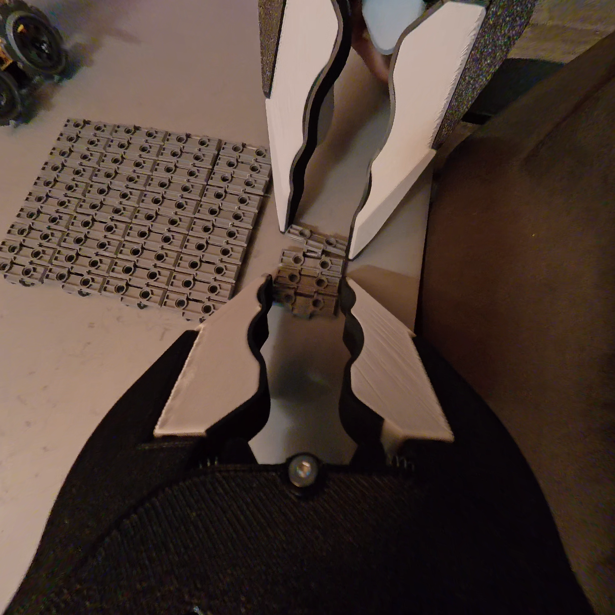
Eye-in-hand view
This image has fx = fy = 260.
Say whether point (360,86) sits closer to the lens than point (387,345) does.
No

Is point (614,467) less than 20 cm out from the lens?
Yes

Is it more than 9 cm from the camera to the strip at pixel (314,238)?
Yes

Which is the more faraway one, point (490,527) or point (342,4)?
Point (342,4)

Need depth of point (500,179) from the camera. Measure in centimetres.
14.4 cm

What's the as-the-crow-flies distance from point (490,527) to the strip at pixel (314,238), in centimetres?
14.4 cm

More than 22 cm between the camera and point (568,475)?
No

